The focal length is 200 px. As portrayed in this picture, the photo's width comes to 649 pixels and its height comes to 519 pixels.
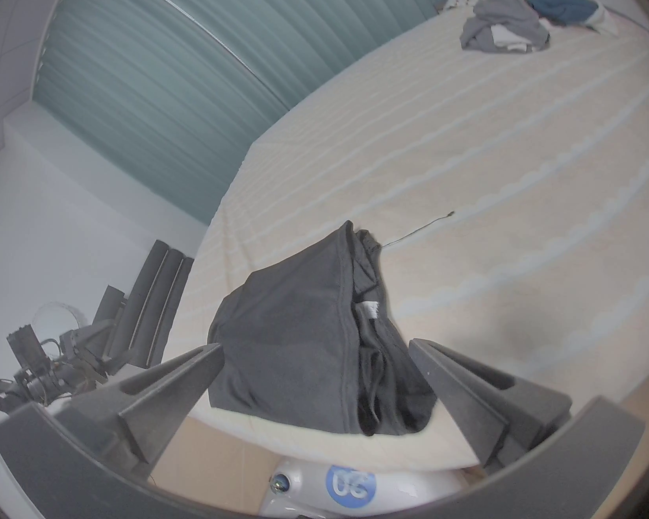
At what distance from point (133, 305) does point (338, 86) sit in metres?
2.166

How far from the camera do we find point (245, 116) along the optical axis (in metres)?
1.266

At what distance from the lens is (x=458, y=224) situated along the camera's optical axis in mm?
187

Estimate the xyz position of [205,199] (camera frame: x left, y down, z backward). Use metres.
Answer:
(1.259, -0.622, -1.897)

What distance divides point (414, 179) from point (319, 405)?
281mm

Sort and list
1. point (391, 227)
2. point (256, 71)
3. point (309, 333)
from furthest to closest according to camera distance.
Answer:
1. point (256, 71)
2. point (391, 227)
3. point (309, 333)

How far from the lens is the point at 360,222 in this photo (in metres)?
0.276

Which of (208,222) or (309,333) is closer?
(309,333)

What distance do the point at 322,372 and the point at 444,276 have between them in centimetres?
14.3

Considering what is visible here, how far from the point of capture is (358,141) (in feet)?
1.226

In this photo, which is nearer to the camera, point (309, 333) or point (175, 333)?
point (309, 333)

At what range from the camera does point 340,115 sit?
0.499 metres

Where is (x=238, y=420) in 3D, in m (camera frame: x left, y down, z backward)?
(0.118, 0.231, -0.235)

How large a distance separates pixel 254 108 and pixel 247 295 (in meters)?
1.529

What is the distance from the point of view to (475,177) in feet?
0.629

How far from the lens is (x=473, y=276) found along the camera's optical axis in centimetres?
15.9

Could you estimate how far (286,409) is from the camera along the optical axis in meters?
0.186

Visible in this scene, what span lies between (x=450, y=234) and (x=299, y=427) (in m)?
0.257

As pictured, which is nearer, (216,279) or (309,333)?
(309,333)

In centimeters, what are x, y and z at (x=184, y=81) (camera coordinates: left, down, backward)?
(101.1, -128.4, -95.3)

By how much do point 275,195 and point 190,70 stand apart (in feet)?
4.860

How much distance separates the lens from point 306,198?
39.1 centimetres

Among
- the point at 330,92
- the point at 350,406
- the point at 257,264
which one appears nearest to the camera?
the point at 350,406
